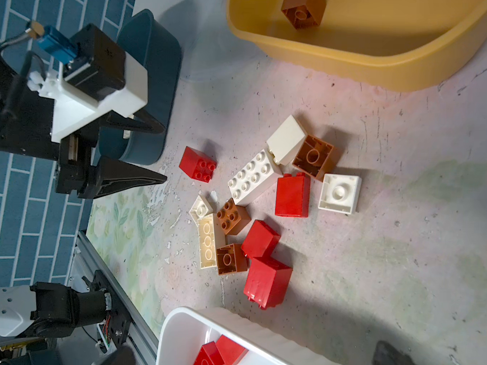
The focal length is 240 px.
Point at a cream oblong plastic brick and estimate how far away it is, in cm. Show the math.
Pixel: (259, 175)
Edges: (231, 196), (274, 161)
Span in the image = √((274 - 231)² + (196 - 161)²) = 55 px
Real span ≈ 6.5 cm
Depth = focal length · real span / span in the image = 240 · 6.5 / 55 = 28.4 cm
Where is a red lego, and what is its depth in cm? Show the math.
Pixel: (197, 164)
Edges: (181, 159), (213, 171)
Span in the image = √((213 - 181)² + (171 - 159)²) = 34 px
Real span ≈ 4.6 cm
Depth = focal length · real span / span in the image = 240 · 4.6 / 34 = 32.5 cm
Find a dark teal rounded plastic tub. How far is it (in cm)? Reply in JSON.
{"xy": [153, 56], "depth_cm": 39.4}
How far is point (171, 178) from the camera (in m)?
0.430
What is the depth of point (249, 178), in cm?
29.1
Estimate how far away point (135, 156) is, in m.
0.424
